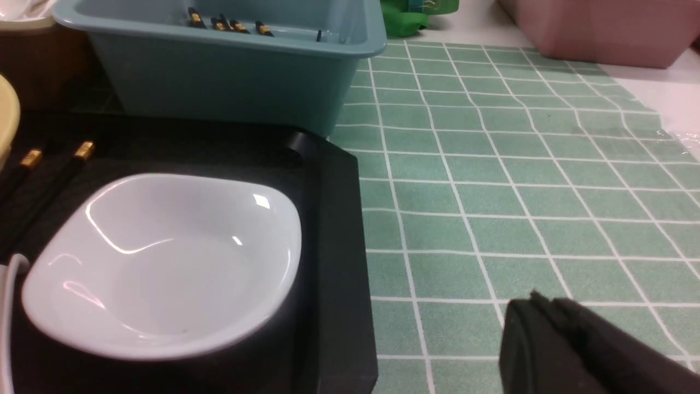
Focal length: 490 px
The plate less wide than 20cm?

yes

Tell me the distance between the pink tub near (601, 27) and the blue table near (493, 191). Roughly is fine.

34cm

